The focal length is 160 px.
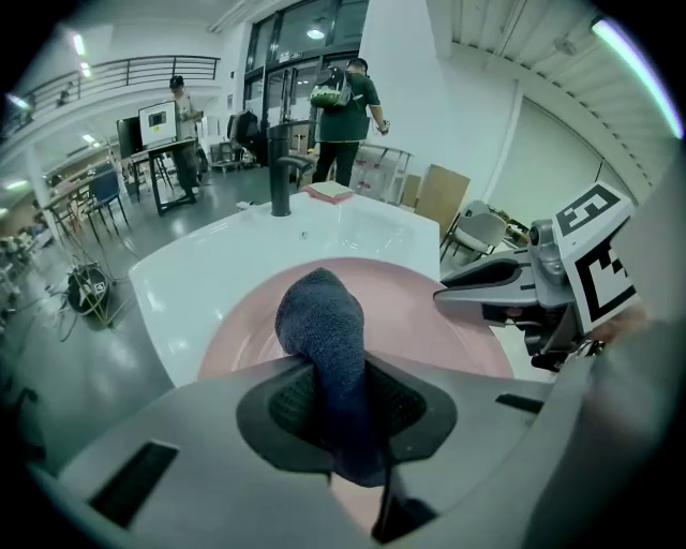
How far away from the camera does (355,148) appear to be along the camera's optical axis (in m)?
1.401

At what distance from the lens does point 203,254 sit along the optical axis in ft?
0.684

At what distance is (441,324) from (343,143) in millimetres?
1769

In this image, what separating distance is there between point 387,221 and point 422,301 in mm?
306

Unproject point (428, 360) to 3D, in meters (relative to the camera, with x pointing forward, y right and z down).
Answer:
(0.148, 0.094, 0.095)

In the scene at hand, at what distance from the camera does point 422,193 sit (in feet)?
7.247

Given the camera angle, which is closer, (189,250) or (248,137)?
(189,250)

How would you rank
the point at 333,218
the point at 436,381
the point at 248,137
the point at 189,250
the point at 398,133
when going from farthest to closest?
the point at 248,137 → the point at 398,133 → the point at 333,218 → the point at 189,250 → the point at 436,381

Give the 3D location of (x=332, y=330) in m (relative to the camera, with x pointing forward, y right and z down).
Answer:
(0.094, -0.004, 0.035)

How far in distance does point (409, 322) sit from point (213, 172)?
14.563 ft

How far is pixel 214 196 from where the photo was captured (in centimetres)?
178.2

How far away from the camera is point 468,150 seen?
1.610 m

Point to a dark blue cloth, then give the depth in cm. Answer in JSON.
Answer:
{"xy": [322, 322], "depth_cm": 9.7}

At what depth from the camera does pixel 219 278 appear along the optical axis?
7.52 inches

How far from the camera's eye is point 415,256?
1.019 feet

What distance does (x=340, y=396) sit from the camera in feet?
0.273

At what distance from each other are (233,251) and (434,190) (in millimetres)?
2731

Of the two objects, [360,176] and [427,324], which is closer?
[427,324]
